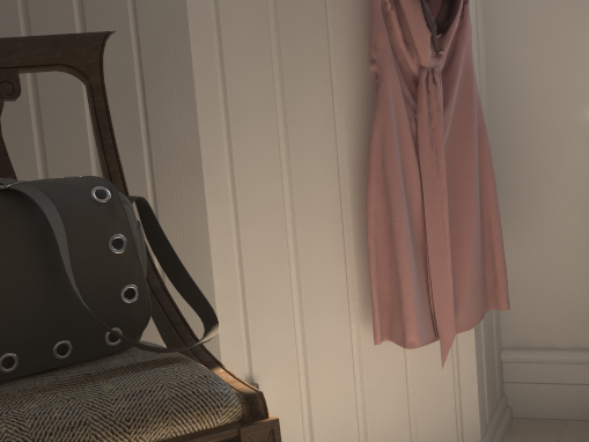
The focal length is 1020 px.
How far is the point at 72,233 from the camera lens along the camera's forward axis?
124cm

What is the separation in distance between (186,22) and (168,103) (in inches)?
5.4

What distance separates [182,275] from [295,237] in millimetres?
484

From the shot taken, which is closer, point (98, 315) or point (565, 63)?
point (98, 315)

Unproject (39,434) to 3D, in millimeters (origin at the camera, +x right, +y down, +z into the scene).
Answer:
(-268, 226, 1111)

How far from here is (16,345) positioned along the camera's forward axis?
1.21 metres

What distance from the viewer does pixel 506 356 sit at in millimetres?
2227

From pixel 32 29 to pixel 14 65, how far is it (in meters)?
0.29

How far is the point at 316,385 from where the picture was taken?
1837mm

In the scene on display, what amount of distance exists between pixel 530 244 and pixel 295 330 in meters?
0.64

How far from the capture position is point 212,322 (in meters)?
1.31

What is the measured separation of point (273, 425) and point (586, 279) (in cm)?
116

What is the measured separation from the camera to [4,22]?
1.79 metres

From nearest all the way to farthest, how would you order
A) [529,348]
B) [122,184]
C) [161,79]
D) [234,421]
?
[234,421]
[122,184]
[161,79]
[529,348]

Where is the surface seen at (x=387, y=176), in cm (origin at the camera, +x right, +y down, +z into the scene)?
(16, -8, 176)

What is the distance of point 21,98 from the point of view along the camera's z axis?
180cm

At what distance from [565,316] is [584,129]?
41 centimetres

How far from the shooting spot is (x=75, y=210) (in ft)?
4.08

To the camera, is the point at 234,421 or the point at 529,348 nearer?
the point at 234,421

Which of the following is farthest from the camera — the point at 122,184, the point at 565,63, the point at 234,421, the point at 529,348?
the point at 529,348

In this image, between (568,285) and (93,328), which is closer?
(93,328)

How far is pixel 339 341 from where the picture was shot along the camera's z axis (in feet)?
6.06

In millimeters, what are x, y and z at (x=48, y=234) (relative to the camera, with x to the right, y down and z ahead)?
(-287, 15, 1223)
